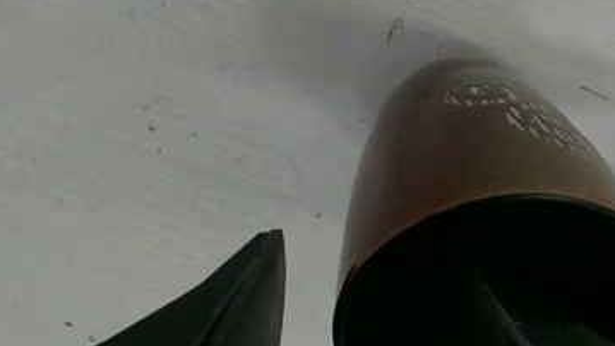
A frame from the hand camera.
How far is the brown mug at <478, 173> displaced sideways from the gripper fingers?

right by 0.022 meters

